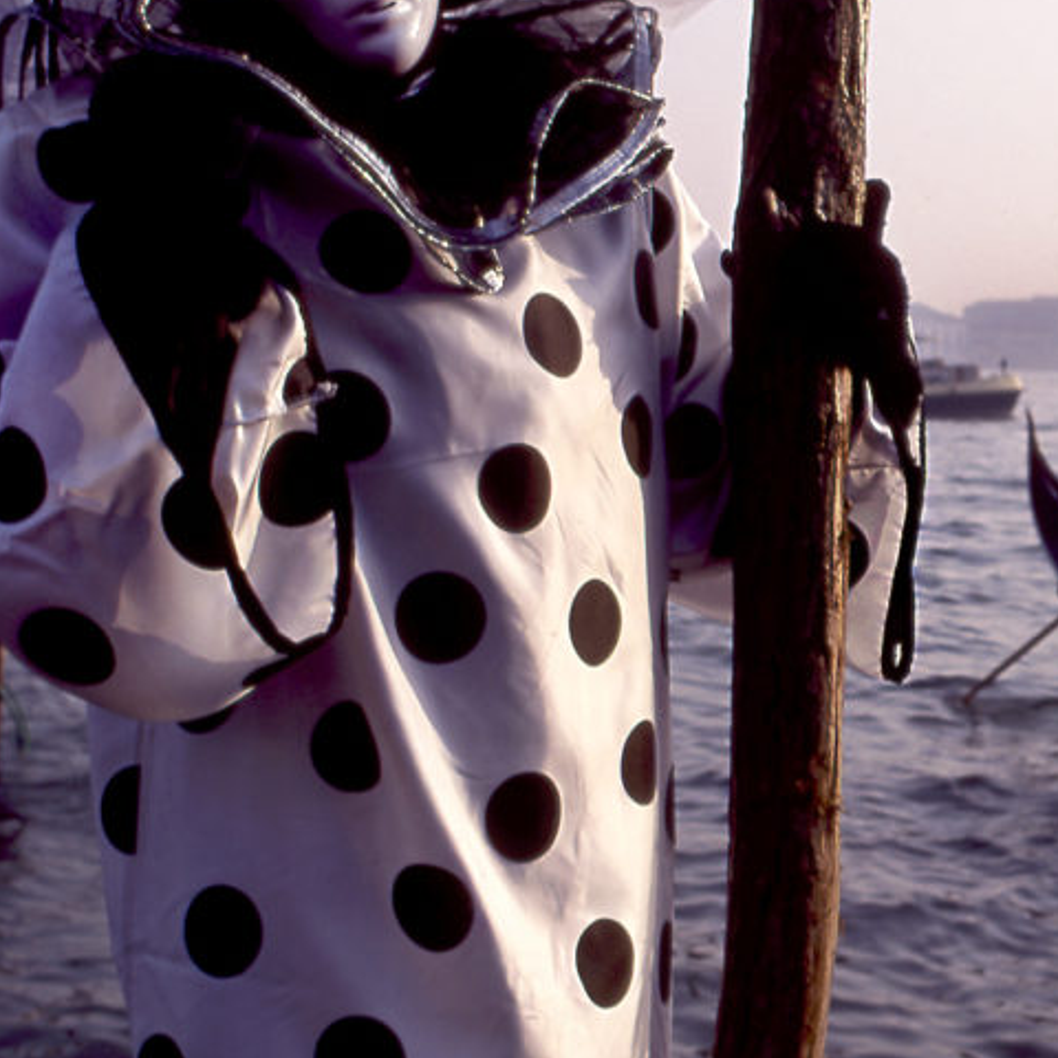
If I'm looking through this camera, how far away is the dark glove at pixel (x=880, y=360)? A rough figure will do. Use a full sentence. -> From the look of it, the dark glove at pixel (x=880, y=360) is 2.3 metres from the camera.
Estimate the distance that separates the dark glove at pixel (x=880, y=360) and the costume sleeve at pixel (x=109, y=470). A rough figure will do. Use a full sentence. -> The segment joining the dark glove at pixel (x=880, y=360) and the costume sleeve at pixel (x=109, y=470) has a length of 0.7 metres.
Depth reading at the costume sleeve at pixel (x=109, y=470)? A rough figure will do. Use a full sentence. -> The z-distance from the camera to the costume sleeve at pixel (x=109, y=470) is 2.0 metres.
